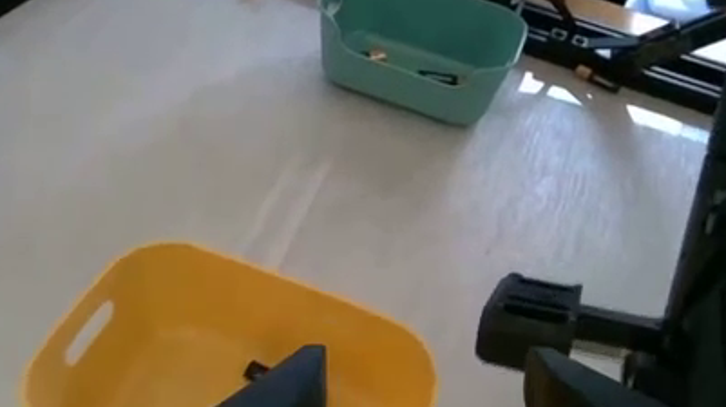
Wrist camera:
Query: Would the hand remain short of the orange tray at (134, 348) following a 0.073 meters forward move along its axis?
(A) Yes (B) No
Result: (A)
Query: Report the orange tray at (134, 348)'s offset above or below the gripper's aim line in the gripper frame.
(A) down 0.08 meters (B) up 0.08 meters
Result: (A)
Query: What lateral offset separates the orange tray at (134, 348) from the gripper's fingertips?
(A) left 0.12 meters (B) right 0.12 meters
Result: (A)
